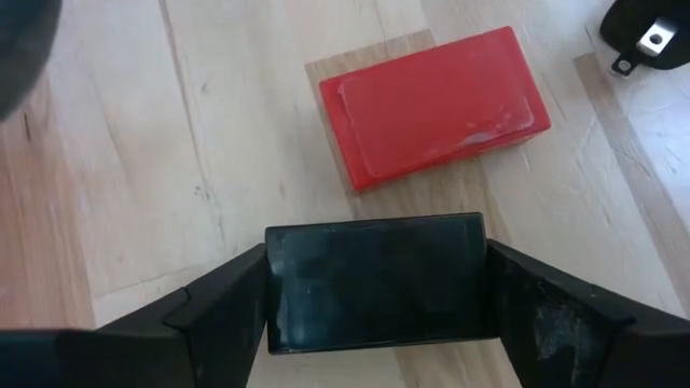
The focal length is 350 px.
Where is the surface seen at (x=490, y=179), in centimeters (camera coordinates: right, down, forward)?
(4.7, -0.6, 11.4)

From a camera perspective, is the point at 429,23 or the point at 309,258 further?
the point at 429,23

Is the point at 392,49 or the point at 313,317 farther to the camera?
the point at 392,49

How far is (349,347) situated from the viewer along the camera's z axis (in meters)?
0.092

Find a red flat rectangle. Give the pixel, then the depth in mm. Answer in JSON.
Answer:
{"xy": [437, 107], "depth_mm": 100}

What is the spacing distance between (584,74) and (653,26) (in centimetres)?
2.1

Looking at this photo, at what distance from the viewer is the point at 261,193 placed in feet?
0.376

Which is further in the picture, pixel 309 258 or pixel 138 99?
pixel 138 99

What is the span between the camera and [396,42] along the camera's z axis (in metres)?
0.122

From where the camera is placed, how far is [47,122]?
0.119 m

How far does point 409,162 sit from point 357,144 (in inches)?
0.61

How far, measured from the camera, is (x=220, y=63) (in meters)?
0.121

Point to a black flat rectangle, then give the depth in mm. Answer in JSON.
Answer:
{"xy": [372, 281], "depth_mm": 94}

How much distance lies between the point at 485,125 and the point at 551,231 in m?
0.043

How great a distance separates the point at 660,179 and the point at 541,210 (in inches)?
1.63

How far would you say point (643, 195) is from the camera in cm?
11.3

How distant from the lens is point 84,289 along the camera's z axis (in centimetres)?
11.1

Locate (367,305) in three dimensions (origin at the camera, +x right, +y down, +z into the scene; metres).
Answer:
(0.005, 0.029, 0.093)

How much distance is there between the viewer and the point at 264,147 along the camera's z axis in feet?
0.383
